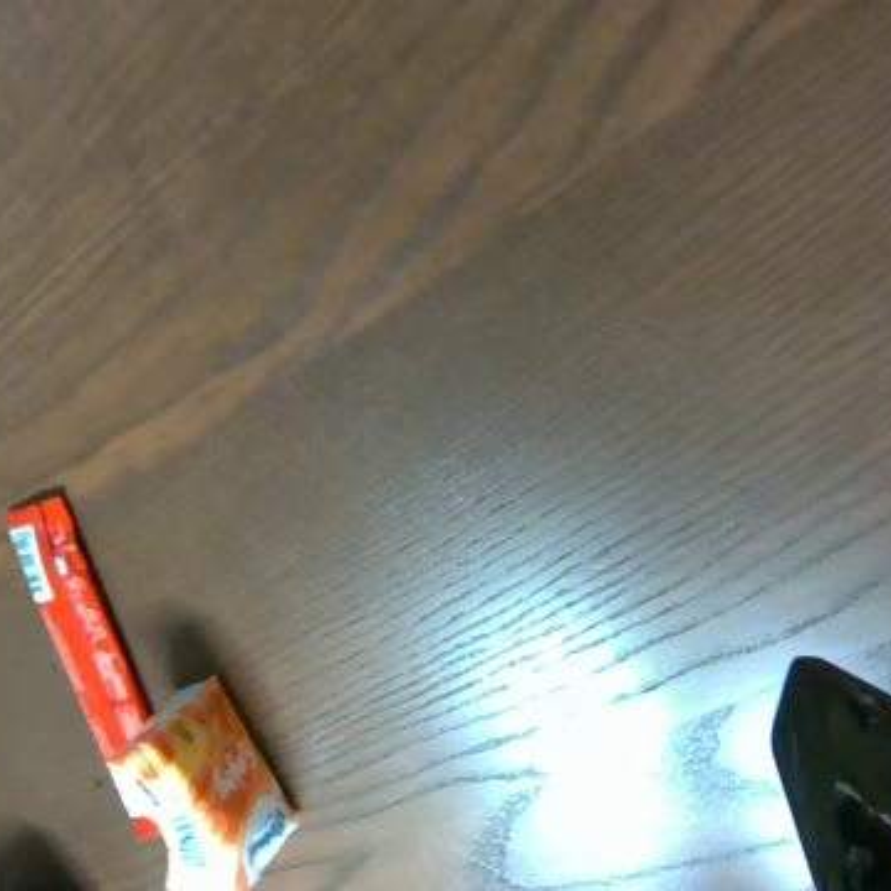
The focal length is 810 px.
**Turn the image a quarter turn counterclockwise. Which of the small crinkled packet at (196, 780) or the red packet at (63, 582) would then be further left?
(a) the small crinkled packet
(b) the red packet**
b

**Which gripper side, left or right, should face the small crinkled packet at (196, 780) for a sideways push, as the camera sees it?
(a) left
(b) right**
a

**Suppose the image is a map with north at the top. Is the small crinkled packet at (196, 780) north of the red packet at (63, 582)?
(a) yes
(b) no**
b

